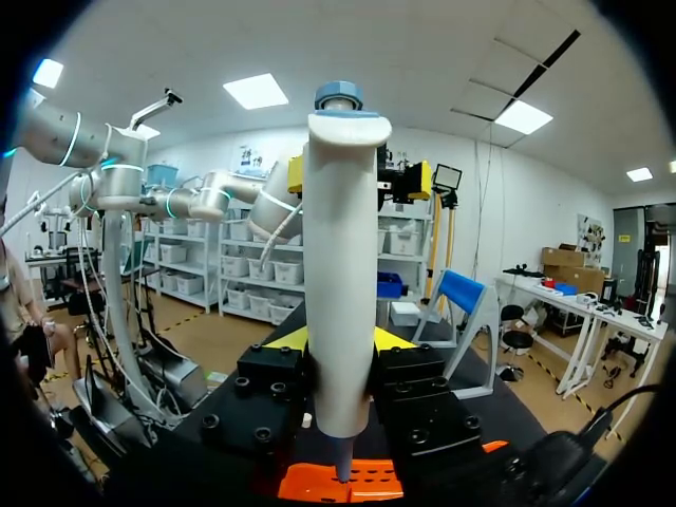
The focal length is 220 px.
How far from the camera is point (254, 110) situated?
2.311 m

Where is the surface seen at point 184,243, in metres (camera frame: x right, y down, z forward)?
(-2.605, -0.046, 3.005)

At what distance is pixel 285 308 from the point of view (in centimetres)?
214.5

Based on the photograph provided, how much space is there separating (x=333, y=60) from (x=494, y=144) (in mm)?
2525

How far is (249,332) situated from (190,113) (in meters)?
2.945

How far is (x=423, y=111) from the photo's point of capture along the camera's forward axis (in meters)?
2.143

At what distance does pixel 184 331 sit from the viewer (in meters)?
1.807

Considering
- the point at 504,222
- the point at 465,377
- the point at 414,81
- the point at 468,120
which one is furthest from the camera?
the point at 504,222

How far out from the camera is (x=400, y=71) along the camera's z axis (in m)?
1.500

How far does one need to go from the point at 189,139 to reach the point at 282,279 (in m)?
3.119

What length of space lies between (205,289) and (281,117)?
2459 millimetres

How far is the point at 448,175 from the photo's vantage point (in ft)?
6.027

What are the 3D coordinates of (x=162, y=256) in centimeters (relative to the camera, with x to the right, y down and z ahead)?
(-269.1, 14.7, 252.3)

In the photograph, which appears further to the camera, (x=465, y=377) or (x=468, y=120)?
(x=468, y=120)

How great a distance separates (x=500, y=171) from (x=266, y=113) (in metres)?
3.319

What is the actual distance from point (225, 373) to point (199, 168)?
3142 millimetres

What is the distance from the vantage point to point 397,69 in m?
1.477

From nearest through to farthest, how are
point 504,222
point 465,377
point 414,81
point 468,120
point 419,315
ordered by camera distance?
1. point 465,377
2. point 419,315
3. point 414,81
4. point 468,120
5. point 504,222

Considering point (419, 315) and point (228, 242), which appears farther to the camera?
point (228, 242)

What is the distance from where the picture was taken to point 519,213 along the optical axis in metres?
2.464

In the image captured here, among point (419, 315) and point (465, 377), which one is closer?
point (465, 377)

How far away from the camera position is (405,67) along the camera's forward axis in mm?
1425

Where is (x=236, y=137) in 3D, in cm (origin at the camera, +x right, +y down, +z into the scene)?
(-165.3, -168.3, 288.6)
